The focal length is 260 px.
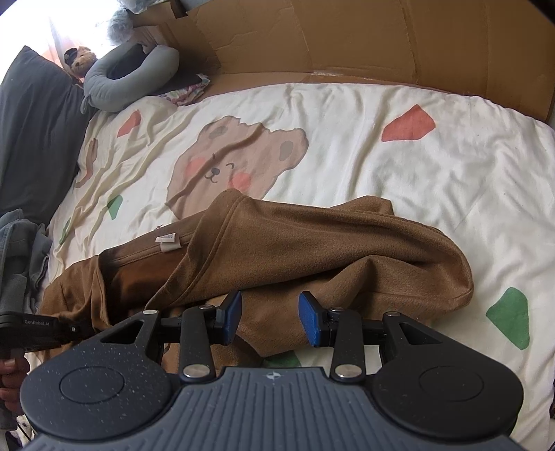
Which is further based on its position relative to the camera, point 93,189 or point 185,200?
point 93,189

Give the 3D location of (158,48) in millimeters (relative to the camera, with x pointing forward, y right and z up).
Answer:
(507, -314, 493)

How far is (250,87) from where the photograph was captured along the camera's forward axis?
492 mm

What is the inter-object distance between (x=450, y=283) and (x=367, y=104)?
0.261 metres

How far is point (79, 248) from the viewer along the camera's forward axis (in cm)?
38.9

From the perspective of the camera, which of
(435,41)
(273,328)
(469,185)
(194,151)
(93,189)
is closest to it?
(273,328)

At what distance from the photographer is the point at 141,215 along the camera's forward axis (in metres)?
0.351

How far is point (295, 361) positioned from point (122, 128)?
0.581 meters

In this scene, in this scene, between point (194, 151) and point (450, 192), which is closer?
point (450, 192)

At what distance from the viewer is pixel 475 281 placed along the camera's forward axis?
15.9 cm

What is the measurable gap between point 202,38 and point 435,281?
0.709m

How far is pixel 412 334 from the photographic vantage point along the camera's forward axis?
7.5cm

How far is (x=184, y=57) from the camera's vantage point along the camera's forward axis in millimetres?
569

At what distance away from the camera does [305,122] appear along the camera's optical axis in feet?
1.052

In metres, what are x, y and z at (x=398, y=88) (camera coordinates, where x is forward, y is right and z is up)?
(0.298, 0.176, 0.207)

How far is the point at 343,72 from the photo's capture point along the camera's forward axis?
1.286 ft

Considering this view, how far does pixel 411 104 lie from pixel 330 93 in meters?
0.125

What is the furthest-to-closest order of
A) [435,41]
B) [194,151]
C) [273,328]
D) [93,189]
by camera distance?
[93,189]
[194,151]
[435,41]
[273,328]

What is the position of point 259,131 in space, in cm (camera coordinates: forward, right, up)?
(34.3, -2.3, 14.2)

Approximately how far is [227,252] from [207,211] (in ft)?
0.120

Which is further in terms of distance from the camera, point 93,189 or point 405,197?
point 93,189

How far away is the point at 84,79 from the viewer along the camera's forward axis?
1.573ft

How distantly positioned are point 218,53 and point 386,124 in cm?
51.4
